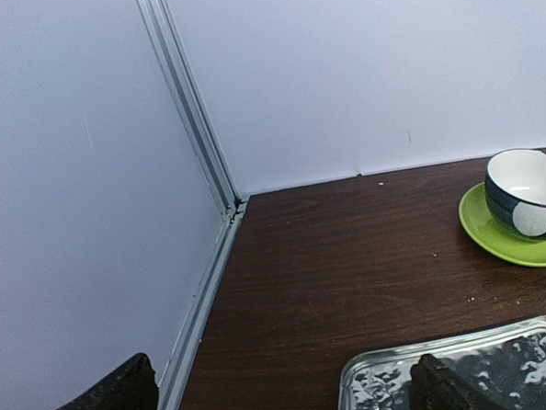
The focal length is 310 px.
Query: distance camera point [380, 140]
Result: Depth: 455 mm.
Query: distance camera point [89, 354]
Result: Depth: 199 mm.
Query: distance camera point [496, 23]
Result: Depth: 322 mm.
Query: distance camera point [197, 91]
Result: Depth: 457 mm.
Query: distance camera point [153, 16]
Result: Depth: 378 mm.
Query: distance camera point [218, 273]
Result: Depth: 359 mm.
